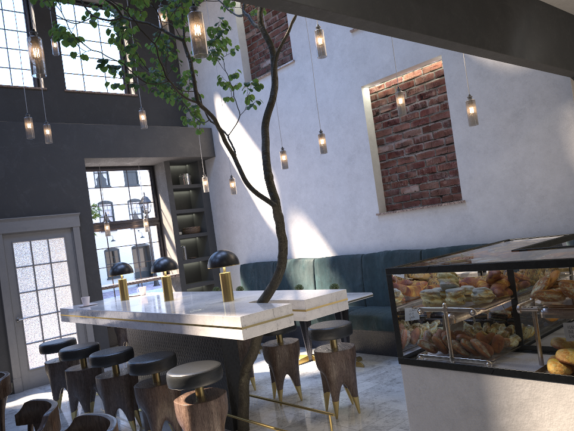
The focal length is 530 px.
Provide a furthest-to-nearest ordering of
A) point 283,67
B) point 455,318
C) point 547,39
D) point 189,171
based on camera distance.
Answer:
1. point 189,171
2. point 283,67
3. point 547,39
4. point 455,318

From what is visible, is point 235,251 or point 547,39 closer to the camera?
point 547,39

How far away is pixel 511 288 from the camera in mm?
2020

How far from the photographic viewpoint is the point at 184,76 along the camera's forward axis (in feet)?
14.5

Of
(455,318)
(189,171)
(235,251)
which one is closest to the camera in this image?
(455,318)

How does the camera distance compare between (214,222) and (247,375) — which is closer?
(247,375)

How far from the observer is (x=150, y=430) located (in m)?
4.08

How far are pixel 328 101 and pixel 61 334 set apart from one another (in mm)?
4769

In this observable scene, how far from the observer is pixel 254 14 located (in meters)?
4.78

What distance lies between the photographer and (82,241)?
294 inches

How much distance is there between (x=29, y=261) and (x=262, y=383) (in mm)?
3644

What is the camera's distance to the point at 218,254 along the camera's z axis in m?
4.20

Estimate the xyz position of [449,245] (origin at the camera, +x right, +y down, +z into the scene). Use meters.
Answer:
(1.80, 0.33, 5.83)

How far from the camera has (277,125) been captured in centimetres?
783

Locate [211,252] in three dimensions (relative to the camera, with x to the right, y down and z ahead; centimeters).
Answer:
(-132, 65, 924)

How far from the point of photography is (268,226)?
26.9ft

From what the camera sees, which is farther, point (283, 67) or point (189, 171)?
point (189, 171)

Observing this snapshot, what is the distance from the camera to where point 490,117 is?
5359 mm

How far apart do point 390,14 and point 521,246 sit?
1359mm

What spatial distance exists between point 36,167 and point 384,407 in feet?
18.2

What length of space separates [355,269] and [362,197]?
927 millimetres

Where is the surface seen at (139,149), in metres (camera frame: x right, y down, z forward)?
(-2.28, -1.02, 8.20)

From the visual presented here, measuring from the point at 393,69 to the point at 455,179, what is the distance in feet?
4.86
